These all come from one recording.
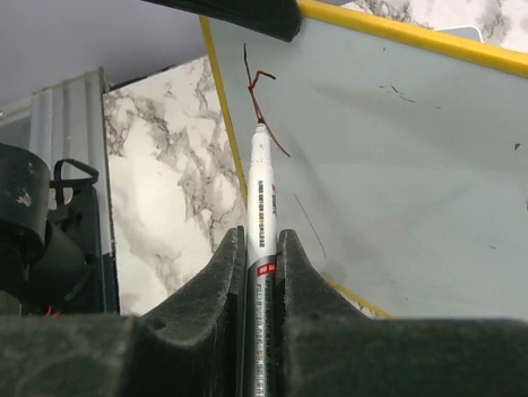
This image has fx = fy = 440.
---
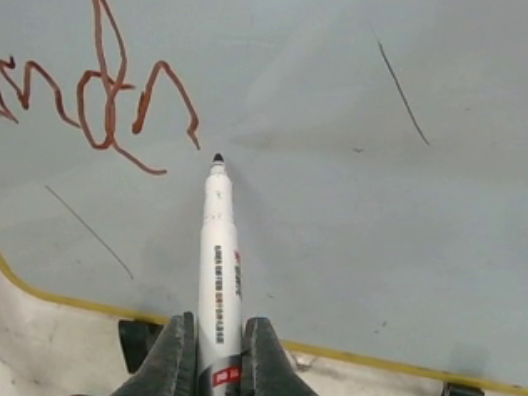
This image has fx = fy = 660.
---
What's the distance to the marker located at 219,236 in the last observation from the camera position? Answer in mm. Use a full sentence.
Relative to the camera, the marker located at 219,236 in the last observation sits at a depth of 161 mm.
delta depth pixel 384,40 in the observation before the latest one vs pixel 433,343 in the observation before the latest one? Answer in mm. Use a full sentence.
Pixel 384,40 in the observation before the latest one is farther from the camera than pixel 433,343 in the observation before the latest one by 129 mm.
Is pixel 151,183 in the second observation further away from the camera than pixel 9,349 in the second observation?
no
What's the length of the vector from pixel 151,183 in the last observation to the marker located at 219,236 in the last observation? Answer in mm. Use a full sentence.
The marker located at 219,236 in the last observation lies at a distance from pixel 151,183 in the last observation of about 75 mm.
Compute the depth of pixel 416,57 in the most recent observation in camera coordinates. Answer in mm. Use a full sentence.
Pixel 416,57 in the most recent observation lies at roughly 163 mm from the camera.
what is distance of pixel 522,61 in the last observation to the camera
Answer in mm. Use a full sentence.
The camera's distance to pixel 522,61 in the last observation comes out to 156 mm.
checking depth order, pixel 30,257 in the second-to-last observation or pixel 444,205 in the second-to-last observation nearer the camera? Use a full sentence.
Of pixel 30,257 in the second-to-last observation and pixel 444,205 in the second-to-last observation, the lower depth value goes to pixel 444,205 in the second-to-last observation.
